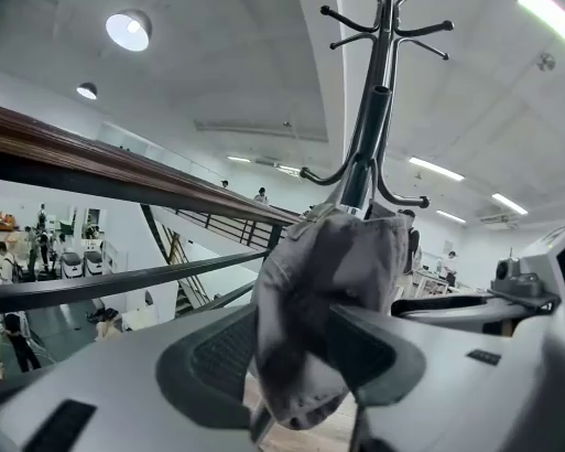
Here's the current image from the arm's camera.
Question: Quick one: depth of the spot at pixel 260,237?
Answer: about 3.66 meters

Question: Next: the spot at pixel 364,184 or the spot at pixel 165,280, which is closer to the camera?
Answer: the spot at pixel 364,184

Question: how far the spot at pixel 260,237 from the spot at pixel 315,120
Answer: about 2.92 meters

